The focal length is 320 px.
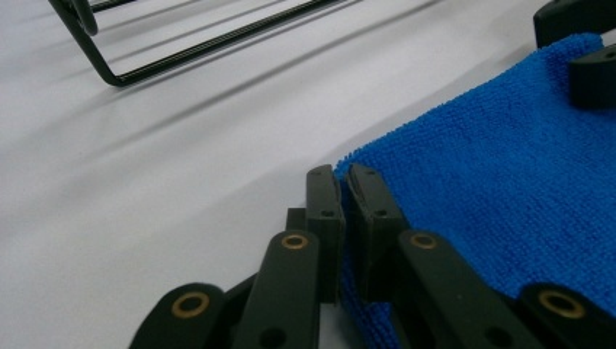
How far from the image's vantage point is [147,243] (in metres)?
0.101

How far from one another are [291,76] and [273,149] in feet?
0.127

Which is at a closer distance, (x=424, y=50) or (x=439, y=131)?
(x=439, y=131)

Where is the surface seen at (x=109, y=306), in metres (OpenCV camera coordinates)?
(-0.059, 0.039, 0.092)

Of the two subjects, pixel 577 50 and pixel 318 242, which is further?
pixel 577 50

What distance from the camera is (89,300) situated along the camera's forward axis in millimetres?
92

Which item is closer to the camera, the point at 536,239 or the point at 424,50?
the point at 536,239

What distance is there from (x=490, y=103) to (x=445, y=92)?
31 mm

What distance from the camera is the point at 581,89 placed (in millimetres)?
120

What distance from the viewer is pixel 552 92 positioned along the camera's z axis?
131 millimetres

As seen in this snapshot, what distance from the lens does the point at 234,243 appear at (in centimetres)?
10.5

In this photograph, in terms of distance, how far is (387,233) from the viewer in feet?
0.241

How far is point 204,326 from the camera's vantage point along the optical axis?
5.2 cm

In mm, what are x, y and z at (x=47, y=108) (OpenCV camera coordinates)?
(-97, -25, 116)

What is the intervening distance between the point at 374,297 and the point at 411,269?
0.069 feet

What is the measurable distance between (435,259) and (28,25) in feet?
0.579

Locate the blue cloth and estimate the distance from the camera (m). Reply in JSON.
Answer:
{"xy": [501, 181], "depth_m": 0.109}

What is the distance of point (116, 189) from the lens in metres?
0.107
